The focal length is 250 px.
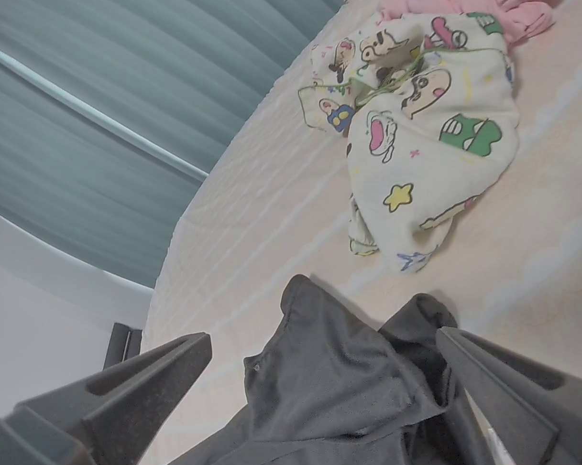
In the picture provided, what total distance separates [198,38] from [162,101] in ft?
1.404

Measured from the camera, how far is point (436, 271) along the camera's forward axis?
15.4 centimetres

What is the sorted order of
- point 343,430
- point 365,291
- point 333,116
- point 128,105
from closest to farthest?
point 343,430
point 365,291
point 333,116
point 128,105

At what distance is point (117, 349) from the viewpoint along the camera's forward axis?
1881mm

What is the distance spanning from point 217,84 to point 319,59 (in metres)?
1.295

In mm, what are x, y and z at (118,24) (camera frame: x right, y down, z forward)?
(-990, -1104, 935)

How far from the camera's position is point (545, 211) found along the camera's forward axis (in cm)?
10.3

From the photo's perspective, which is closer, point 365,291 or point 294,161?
point 365,291

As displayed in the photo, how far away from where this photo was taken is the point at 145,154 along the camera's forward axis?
1518 millimetres

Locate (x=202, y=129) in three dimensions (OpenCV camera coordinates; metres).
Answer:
(-0.576, -0.644, 1.472)

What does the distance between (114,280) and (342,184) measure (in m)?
2.702

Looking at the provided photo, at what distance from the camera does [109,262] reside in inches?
82.03

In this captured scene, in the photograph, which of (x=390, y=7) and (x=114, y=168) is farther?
(x=114, y=168)

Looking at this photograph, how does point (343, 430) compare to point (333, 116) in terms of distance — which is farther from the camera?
point (333, 116)

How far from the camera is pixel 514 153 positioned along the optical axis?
12.8 centimetres

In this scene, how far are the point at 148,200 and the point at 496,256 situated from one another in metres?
2.052

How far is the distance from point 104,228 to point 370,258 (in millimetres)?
2303

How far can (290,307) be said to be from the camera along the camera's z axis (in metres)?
0.260

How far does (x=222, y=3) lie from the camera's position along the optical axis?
986mm

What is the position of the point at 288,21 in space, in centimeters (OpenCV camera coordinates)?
(-4.0, -115.9, 109.1)

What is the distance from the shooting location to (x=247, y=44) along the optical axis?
3.793 feet

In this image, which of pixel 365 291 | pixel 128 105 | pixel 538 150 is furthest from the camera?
pixel 128 105

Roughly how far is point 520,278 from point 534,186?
0.202 ft
